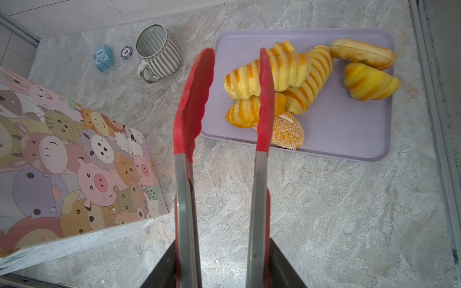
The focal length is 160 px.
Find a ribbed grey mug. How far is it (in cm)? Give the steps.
Location: (159, 59)
Endpoints: (137, 54), (180, 51)
Apparent size = √((180 − 137)² + (54 − 51)²) = 43 px
True size ≈ 9.9 cm
Distance = focal length × true size ÷ apparent size = 160 × 9.9 ÷ 43 = 36.8 cm
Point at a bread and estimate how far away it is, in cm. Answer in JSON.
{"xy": [351, 50], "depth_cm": 27.4}
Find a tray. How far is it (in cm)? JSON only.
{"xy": [348, 126], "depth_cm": 32.2}
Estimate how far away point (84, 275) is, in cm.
38.2
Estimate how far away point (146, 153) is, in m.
0.39
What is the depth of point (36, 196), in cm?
16.2
